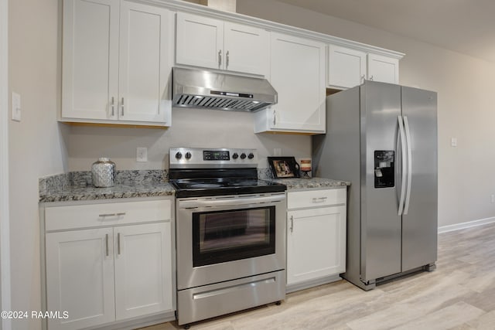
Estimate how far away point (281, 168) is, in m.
2.752
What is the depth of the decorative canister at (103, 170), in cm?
187.3
